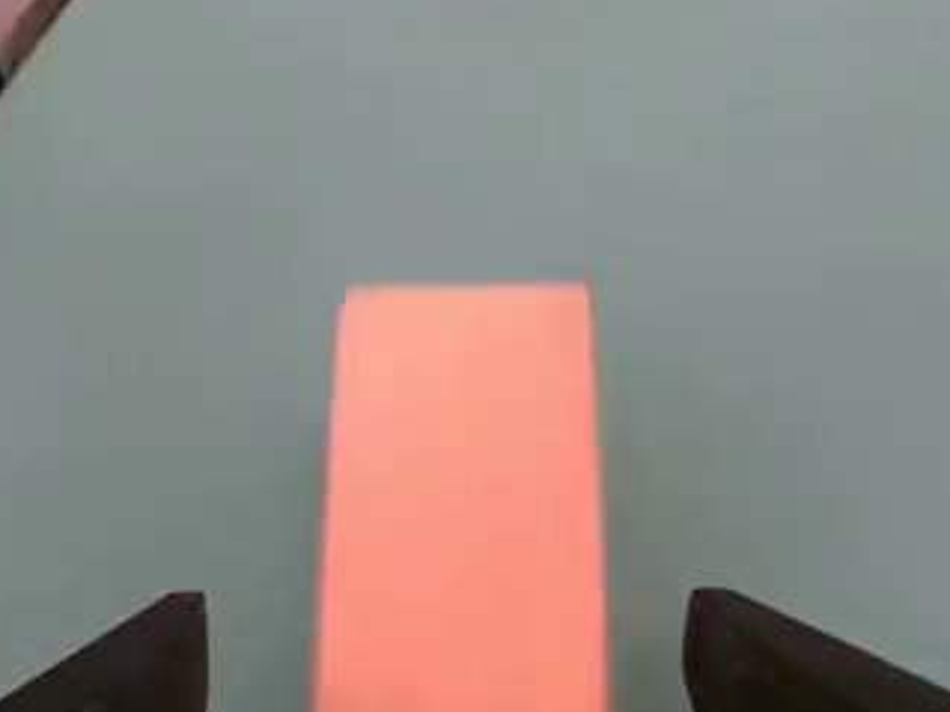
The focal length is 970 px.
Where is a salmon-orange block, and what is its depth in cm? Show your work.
Pixel: (469, 567)
Endpoints: (320, 571), (603, 571)
Size in pixels = 603 − 320 = 283 px
True size ≈ 3.0 cm
Distance from the camera = focal length × true size / size in pixels = 970 × 3.0 / 283 = 10.3 cm
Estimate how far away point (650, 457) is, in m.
0.141
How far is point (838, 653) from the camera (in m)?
0.086
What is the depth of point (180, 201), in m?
0.173
